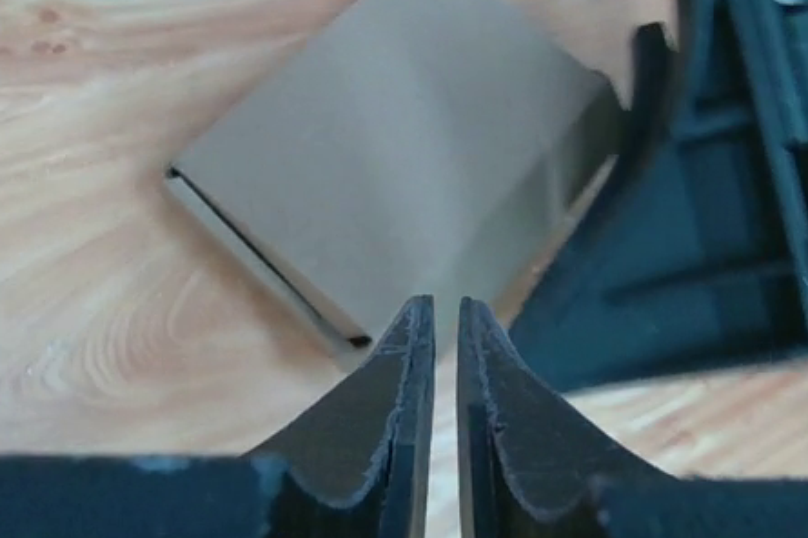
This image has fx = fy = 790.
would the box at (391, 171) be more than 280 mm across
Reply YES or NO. NO.
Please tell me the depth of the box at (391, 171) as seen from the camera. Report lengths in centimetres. Approximately 24.7 cm.
